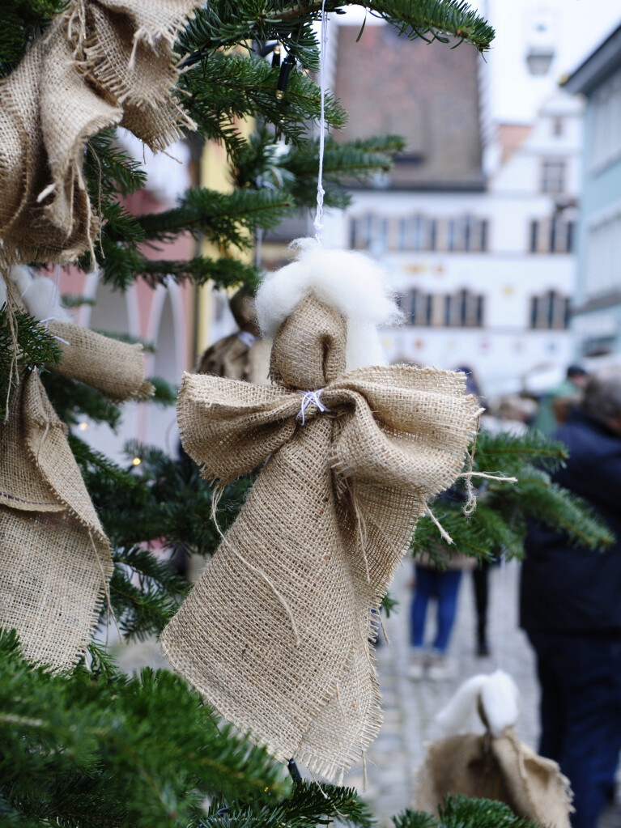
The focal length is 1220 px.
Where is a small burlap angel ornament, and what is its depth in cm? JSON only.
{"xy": [311, 510], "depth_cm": 46.5}
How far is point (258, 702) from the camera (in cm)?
46.0
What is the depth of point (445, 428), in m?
0.46
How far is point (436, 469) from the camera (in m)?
0.46
